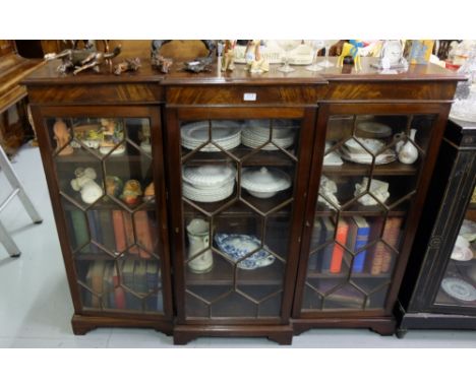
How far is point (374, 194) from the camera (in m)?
1.418
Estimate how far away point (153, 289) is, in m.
1.555
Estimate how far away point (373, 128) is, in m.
1.301
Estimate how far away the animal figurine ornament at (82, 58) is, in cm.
123.7
